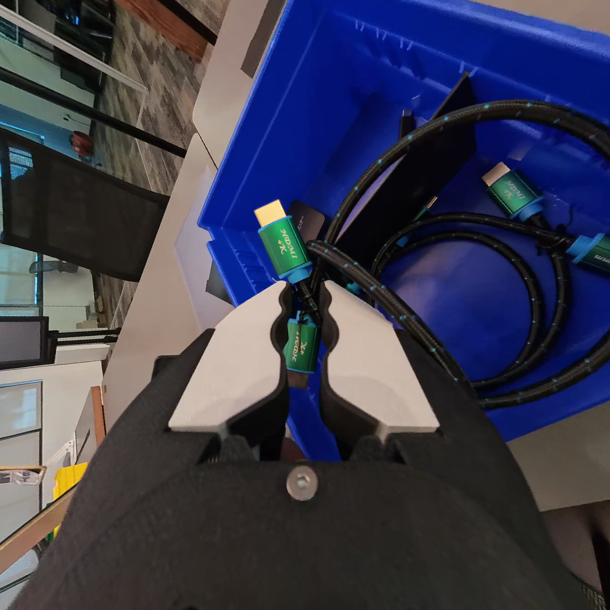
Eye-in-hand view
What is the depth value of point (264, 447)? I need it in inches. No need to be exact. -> 5 inches.
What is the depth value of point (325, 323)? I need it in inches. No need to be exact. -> 4 inches.
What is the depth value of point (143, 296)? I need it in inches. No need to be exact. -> 31 inches.
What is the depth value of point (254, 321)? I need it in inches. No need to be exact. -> 4 inches.
